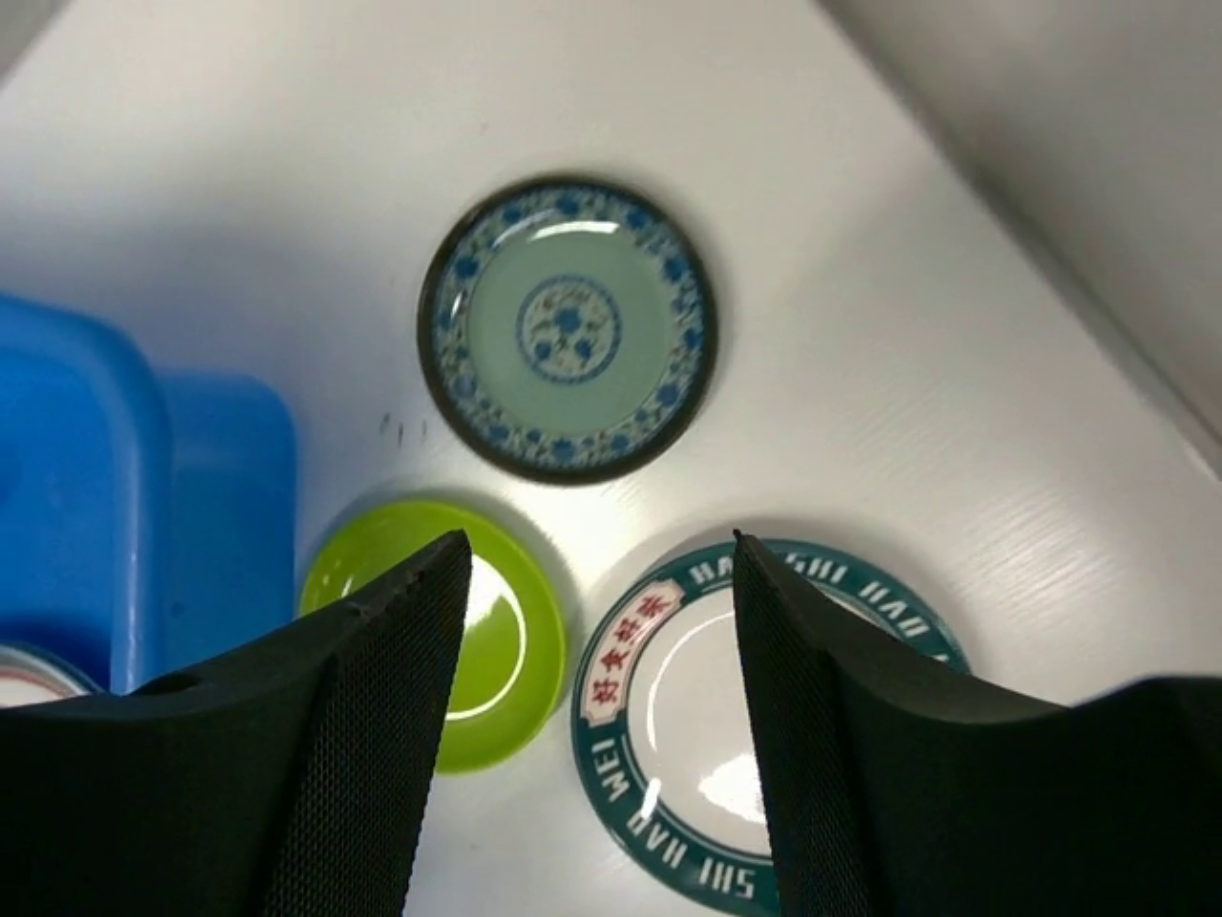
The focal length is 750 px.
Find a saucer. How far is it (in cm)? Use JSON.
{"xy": [566, 335], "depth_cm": 37.5}
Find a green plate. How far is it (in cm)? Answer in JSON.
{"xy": [510, 660], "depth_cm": 40.0}
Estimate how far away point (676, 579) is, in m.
0.37
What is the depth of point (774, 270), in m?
0.36
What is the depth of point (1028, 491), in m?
0.35
